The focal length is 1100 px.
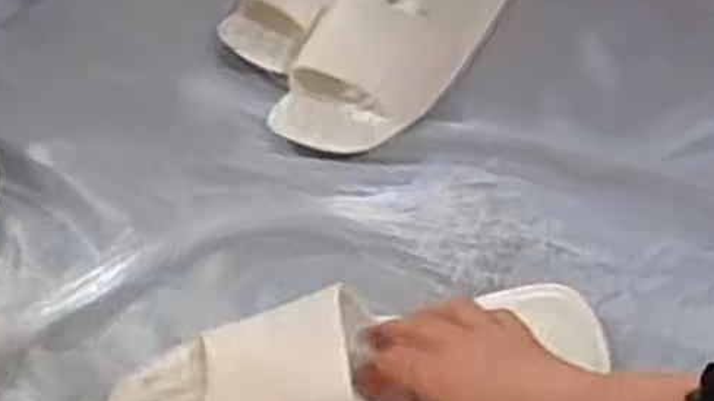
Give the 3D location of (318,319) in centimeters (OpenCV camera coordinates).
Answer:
(-2.1, 6.7, 62.5)

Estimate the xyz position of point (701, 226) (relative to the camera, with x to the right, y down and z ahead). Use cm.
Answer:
(21.6, 1.6, 68.1)

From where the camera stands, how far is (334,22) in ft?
2.581

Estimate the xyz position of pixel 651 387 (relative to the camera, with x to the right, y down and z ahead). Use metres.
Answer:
(0.144, 0.091, 0.534)

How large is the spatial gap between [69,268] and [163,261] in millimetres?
62

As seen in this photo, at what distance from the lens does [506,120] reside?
764 millimetres

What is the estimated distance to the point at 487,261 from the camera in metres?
0.681

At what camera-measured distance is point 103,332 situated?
0.690 meters

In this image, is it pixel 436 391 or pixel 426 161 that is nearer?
pixel 436 391

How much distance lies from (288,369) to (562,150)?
0.263 metres

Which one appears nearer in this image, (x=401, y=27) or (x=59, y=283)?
(x=59, y=283)

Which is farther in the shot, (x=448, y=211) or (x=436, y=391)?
(x=448, y=211)

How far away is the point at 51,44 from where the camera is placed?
88.7 cm

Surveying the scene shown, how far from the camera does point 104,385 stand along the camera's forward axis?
0.657 metres

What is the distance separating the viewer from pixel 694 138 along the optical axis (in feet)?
2.412

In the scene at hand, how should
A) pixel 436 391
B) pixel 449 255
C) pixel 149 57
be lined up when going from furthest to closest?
pixel 149 57
pixel 449 255
pixel 436 391

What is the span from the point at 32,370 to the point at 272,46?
0.304 m

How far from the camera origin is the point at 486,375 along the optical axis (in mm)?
547

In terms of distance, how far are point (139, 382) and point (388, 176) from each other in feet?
0.705

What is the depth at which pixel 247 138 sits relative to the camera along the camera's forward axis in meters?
0.781

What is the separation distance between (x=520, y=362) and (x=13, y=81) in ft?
1.551

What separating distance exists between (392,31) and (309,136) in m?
0.106

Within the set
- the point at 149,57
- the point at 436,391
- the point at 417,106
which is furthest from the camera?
the point at 149,57
